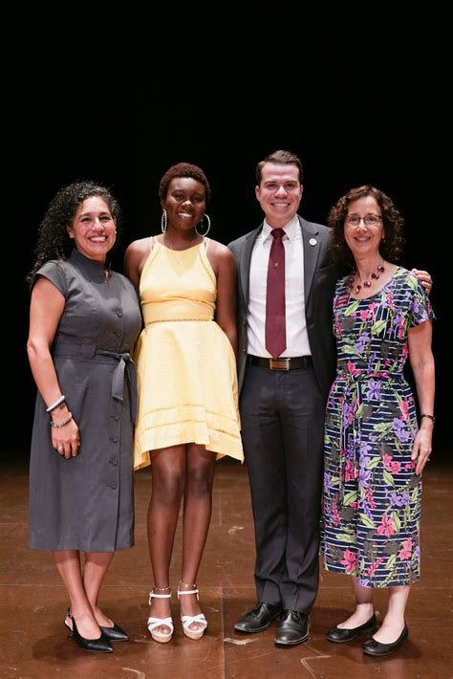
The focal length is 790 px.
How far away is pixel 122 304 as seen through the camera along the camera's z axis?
2.69m

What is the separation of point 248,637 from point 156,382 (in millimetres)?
931

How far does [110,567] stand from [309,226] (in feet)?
5.83

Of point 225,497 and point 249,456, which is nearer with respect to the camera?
point 249,456

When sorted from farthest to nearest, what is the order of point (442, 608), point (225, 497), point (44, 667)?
point (225, 497), point (442, 608), point (44, 667)

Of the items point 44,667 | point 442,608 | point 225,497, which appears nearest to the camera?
point 44,667

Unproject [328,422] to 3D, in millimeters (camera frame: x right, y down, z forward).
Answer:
(350, 284, 2709)

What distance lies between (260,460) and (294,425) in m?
0.19

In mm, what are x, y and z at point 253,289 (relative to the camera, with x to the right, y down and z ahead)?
(98, -180, 2836)

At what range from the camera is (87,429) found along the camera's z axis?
2.60 m

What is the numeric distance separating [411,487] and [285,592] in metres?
0.62

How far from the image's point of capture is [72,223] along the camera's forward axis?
2701 millimetres

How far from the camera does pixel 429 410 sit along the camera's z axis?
2.59m

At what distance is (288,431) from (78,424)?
2.39ft

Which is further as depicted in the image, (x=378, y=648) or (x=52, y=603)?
(x=52, y=603)

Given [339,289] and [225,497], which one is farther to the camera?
[225,497]

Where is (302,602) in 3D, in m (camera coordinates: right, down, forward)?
(0.27, 0.92, 2.76)

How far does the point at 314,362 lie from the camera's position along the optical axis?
9.00 feet

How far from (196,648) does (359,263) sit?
1.39 meters

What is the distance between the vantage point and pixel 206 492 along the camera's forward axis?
2.75 meters

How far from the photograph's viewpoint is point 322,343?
275 cm

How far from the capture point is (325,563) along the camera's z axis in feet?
8.81

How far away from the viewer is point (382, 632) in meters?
2.61
